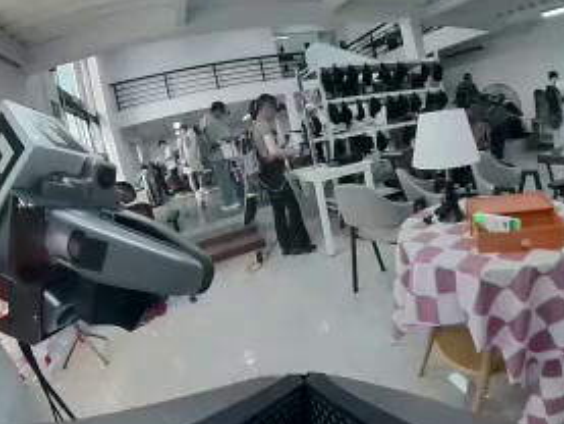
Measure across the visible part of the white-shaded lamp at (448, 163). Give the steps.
Real size ≈ 17.5 cm
Edge pixels: (412, 157), (468, 167)
Size in the image = sqrt((468 - 412)^2 + (167 - 157)^2) = 57 px
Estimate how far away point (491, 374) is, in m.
0.861
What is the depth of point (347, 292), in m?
2.159
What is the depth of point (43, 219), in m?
0.162
